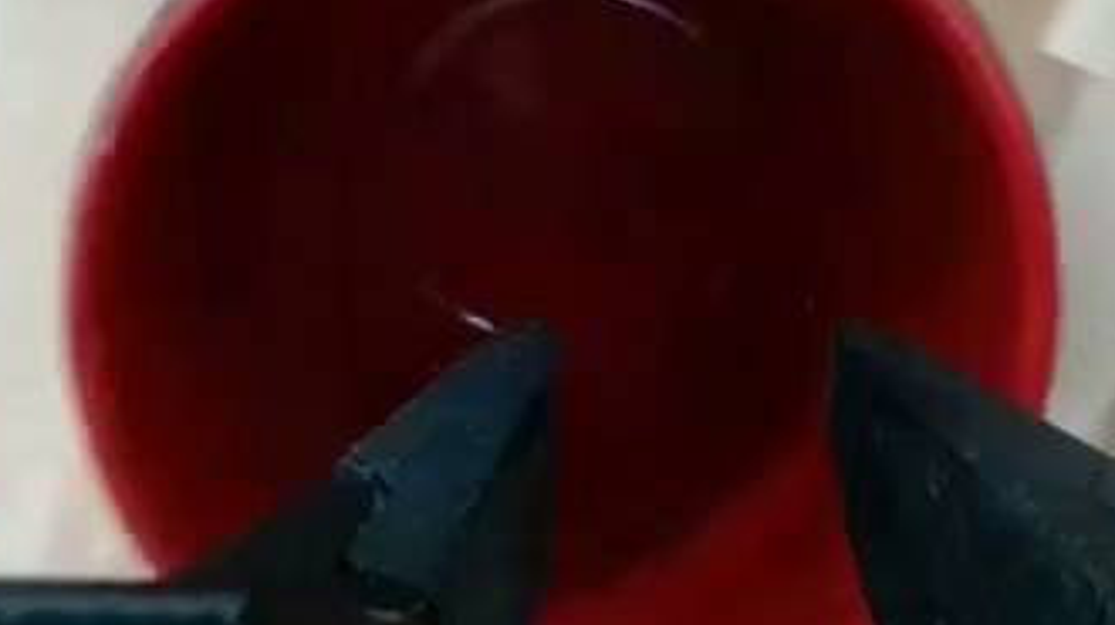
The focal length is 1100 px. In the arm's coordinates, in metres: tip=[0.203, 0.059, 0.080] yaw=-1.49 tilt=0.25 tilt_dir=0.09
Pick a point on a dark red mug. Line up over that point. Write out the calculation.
Dark red mug: pixel (576, 82)
Spot straight below the gripper: (673, 250)
Error right in the image ≈ -0.016 m
Error up in the image ≈ 0.027 m
Image right, in the arm's axes = (cos(yaw), sin(yaw)) = (cos(-1.49), sin(-1.49)) = (0.081, -0.997)
Image up, in the arm's axes = (-sin(yaw), cos(yaw)) = (0.997, 0.081)
Move = error right × image right + error up × image up = -0.016 × (0.081, -0.997) + 0.027 × (0.997, 0.081) = (0.026, 0.018) m
Target = tip + move = (0.203, 0.059) + (0.026, 0.018) = (0.229, 0.077) m
Distance to move = √(0.026² + 0.018²) = 0.032 m
Already lined up (within 0.02 m)? 0.032 ≥ 0.02, so no
